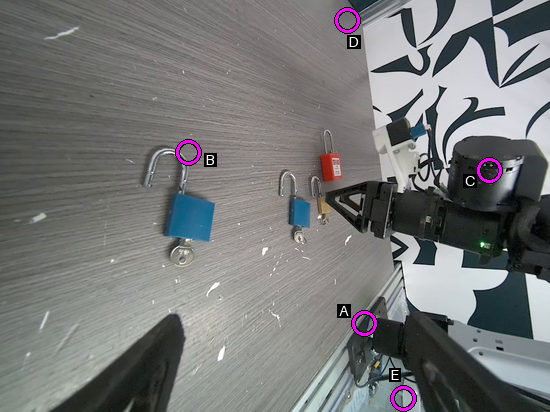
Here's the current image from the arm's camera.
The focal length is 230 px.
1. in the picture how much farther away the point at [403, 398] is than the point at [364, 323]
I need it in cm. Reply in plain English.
Approximately 13.4 cm.
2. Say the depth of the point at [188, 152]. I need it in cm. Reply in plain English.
Its depth is about 22.5 cm.
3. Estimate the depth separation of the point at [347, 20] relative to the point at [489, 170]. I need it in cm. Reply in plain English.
The gap is 37.4 cm.
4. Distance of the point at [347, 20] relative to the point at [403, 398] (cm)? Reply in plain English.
Looks like 94.4 cm.
